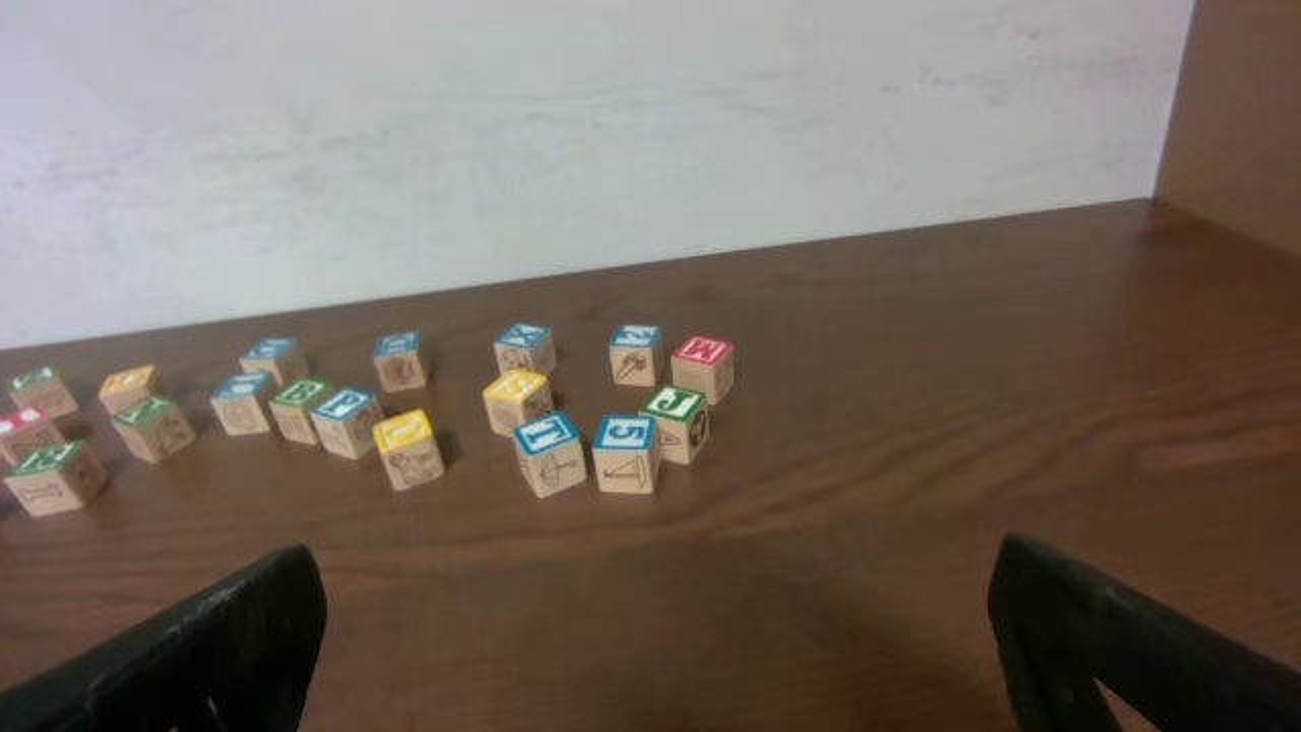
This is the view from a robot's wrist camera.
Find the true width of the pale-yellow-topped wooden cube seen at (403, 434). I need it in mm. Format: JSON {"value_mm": 30}
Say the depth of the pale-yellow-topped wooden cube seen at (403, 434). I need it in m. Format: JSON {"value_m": 0.371}
